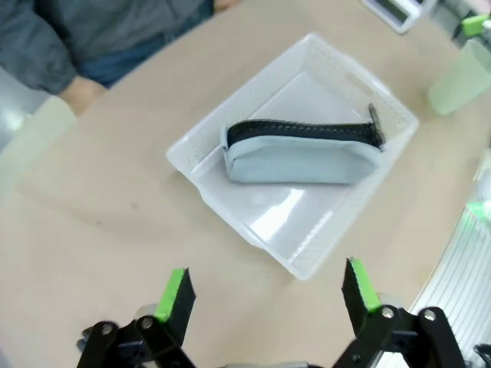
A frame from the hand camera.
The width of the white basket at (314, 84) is 0.21 m.
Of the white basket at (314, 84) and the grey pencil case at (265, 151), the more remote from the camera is the white basket.
